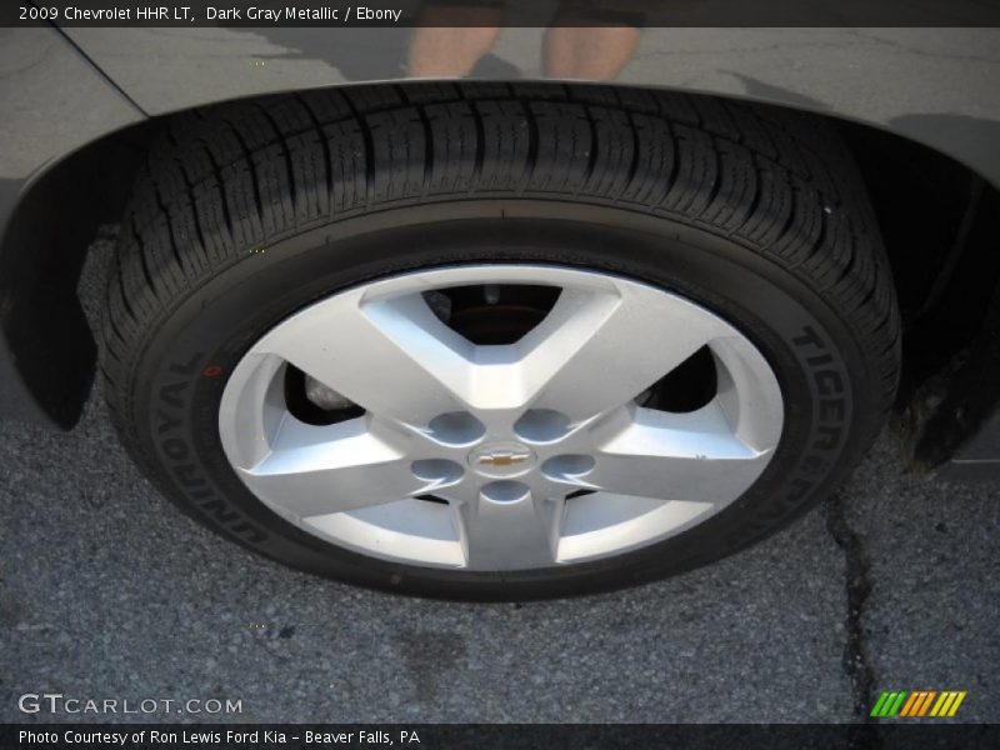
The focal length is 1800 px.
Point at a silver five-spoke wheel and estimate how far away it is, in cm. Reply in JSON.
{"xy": [499, 420], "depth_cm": 141.7}
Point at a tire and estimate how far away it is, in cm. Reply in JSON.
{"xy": [495, 209], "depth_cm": 127.2}
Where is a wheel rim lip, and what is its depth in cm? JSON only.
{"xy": [434, 548], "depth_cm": 155.6}
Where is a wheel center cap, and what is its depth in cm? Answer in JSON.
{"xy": [501, 459], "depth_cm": 145.9}
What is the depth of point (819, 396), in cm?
139.8
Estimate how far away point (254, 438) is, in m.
1.449
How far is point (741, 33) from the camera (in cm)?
117.2
